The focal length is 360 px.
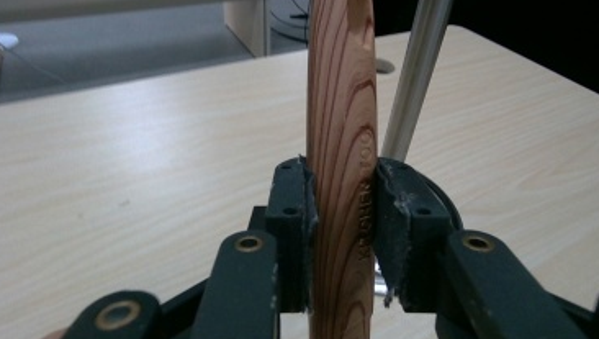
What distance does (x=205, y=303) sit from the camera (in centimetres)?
5.6

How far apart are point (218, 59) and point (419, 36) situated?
191.4 cm

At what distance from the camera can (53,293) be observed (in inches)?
9.59

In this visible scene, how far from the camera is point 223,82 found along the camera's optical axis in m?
0.451

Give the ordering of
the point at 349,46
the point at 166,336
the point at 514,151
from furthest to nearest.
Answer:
the point at 514,151 → the point at 349,46 → the point at 166,336

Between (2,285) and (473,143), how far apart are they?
436 millimetres

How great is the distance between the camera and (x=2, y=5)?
1.286 m

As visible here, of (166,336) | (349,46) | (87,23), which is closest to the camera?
(166,336)

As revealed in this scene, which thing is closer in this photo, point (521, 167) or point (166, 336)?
point (166, 336)

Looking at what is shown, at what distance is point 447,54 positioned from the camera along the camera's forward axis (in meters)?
0.554

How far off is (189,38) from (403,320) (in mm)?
2218

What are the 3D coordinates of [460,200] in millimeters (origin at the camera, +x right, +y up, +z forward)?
(151, -29, 328)

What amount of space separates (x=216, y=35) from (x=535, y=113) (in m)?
2.066

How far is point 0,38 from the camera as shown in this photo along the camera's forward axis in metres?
1.918

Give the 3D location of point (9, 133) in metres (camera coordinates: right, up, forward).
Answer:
(-0.287, 0.036, 0.359)

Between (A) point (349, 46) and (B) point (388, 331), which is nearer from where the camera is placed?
(A) point (349, 46)

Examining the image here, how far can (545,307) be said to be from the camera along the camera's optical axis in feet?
0.174

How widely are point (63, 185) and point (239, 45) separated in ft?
6.443

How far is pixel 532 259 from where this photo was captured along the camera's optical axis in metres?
0.285

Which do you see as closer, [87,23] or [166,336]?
[166,336]

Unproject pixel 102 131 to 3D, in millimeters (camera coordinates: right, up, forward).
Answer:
(-201, 39, 368)

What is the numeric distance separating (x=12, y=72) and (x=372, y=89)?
85.76 inches

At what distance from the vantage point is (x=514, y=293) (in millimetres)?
56
